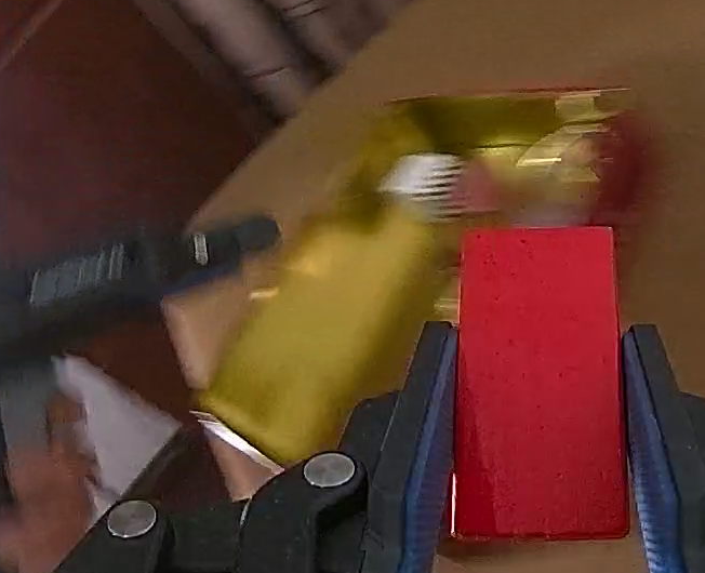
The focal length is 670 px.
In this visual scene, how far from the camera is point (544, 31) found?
0.457 meters

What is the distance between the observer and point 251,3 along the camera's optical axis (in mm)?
896

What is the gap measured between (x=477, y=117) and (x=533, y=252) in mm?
289

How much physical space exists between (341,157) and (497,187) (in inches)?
7.53

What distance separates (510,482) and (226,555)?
0.047 m

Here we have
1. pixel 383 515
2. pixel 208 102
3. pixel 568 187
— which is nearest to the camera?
pixel 383 515

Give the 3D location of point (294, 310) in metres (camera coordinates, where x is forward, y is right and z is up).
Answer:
(0.376, -0.033, -0.014)

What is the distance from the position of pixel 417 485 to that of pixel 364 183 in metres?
0.345

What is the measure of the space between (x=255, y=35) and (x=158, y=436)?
841mm

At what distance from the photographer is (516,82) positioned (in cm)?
44.0

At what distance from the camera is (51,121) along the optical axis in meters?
0.982

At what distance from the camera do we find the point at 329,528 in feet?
0.264

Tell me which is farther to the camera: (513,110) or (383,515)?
(513,110)

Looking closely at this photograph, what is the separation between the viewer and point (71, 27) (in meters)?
0.937

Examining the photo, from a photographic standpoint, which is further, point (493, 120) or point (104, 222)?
point (104, 222)

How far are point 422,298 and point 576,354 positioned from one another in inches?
9.50

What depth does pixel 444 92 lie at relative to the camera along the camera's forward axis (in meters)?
0.488

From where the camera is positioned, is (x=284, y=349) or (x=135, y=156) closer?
(x=284, y=349)

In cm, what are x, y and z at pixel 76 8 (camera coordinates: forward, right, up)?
(92.6, -46.0, 39.9)

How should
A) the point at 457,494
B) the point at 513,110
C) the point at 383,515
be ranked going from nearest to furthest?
the point at 383,515 < the point at 457,494 < the point at 513,110

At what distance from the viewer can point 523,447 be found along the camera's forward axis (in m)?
0.103

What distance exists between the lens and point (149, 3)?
946 millimetres

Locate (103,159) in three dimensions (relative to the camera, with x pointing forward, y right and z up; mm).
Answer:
(1054, -426, 189)
